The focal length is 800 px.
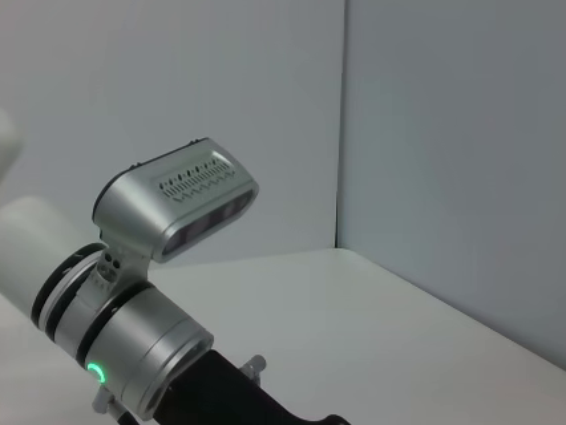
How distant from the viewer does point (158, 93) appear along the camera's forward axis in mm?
836

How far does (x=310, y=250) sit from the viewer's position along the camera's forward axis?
974 millimetres

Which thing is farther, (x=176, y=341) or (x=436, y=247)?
(x=436, y=247)

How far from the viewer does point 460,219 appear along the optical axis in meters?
0.78

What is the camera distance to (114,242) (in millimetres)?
411

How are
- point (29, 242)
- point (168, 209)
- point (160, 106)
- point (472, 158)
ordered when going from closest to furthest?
point (168, 209), point (29, 242), point (472, 158), point (160, 106)

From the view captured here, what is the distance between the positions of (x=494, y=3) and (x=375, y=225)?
0.30 metres

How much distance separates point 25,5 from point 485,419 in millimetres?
544

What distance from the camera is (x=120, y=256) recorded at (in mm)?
418

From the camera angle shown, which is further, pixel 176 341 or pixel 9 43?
pixel 9 43

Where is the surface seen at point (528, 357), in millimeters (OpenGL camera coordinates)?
(207, -123, -701)

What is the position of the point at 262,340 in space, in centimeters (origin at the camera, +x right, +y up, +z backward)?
(-1.8, -11.3, -71.5)

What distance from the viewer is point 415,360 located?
0.69 metres

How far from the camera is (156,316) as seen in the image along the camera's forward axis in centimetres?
42.2

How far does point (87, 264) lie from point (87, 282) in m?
0.01

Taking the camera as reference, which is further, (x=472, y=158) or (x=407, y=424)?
(x=472, y=158)

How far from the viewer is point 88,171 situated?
826mm

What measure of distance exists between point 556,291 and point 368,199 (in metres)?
0.28

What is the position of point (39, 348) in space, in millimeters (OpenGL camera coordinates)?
(-208, -116, -688)

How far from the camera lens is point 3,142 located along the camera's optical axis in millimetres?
450

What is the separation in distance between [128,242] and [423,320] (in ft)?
1.43

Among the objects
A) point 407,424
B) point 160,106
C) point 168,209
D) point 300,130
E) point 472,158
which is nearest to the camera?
point 168,209

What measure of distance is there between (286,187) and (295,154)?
0.133 feet
